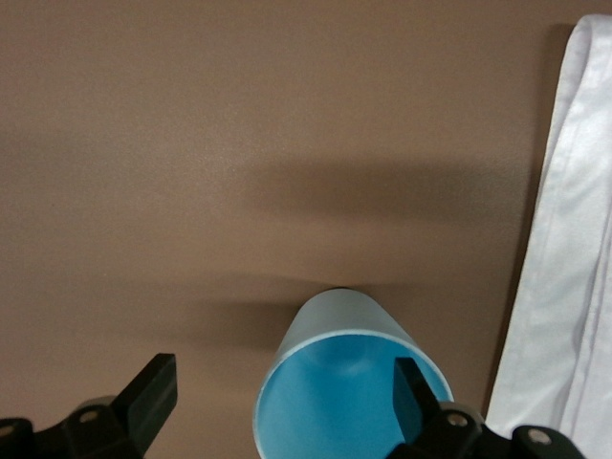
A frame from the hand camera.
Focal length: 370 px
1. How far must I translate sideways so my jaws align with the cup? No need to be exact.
2 cm right
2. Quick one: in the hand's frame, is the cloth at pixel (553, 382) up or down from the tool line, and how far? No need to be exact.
3 cm down
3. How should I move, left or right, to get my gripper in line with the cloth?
right
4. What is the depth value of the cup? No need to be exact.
approximately 19 cm
